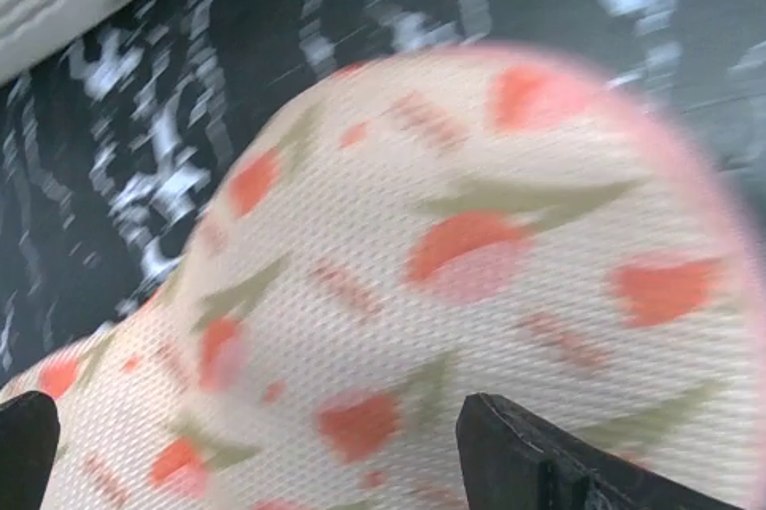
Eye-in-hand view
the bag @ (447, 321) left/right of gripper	right
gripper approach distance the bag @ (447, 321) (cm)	3
